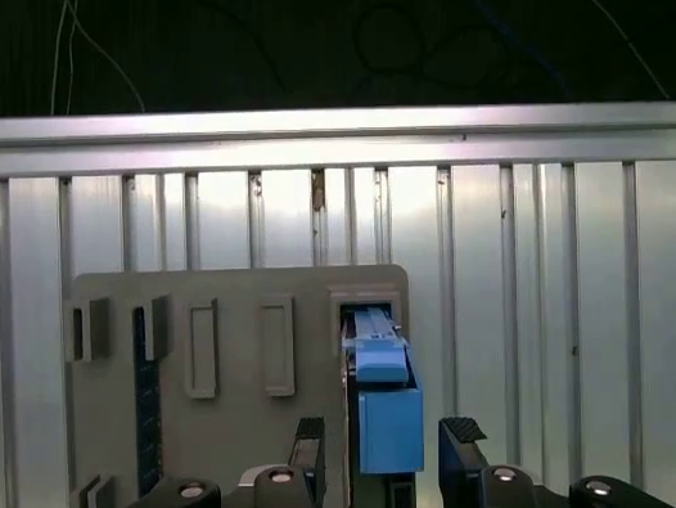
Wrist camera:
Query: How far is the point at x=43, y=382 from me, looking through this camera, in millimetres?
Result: 325 millimetres
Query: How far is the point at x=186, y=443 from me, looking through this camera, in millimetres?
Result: 316 millimetres
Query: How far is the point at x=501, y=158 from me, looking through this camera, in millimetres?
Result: 319 millimetres
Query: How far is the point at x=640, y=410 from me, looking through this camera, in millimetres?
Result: 320 millimetres
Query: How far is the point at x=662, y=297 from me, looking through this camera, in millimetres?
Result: 320 millimetres
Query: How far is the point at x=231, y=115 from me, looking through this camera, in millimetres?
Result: 319 millimetres
